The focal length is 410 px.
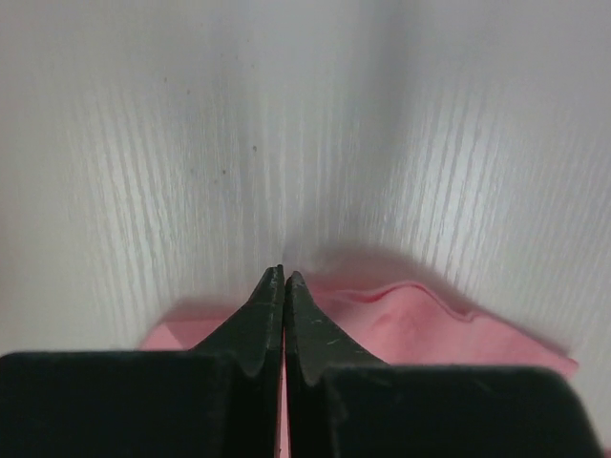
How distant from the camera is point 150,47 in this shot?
12.6 cm

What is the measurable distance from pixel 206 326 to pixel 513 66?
144 millimetres

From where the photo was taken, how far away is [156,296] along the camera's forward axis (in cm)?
16.2

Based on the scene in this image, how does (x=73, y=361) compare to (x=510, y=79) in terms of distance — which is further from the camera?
(x=510, y=79)

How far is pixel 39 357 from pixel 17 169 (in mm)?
139

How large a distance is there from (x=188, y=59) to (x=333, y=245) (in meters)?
0.08

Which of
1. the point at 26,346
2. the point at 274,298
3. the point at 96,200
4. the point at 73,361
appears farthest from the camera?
the point at 26,346

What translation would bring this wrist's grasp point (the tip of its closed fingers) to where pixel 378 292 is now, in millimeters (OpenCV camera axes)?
(36, 5, 13)

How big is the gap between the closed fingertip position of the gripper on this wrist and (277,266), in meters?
0.006

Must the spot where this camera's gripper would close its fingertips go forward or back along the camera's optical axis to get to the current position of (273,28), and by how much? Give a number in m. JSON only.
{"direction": "back", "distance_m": 0.024}

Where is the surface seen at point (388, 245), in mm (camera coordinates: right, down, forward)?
(30, 6, 155)

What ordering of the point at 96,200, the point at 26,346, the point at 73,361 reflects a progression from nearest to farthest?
1. the point at 73,361
2. the point at 96,200
3. the point at 26,346

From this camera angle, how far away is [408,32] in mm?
126

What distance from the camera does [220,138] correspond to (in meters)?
0.14

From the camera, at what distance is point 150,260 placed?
0.16m

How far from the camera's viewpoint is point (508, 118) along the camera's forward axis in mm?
137

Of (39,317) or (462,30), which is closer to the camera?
(462,30)

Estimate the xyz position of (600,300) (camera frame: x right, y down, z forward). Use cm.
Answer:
(11.4, 2.8, 16.6)

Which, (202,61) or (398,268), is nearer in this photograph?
(202,61)

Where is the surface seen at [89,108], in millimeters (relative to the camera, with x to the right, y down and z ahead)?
(-72, -40, 133)

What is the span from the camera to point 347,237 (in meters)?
0.15

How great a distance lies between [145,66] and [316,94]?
0.182 ft

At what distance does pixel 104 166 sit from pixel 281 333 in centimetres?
9.4

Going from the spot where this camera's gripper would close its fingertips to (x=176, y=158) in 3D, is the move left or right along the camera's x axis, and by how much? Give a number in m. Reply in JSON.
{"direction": "left", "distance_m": 0.037}

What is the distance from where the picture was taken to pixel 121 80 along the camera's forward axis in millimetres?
130

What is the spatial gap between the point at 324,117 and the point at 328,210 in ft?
0.11

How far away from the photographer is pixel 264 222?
150 millimetres
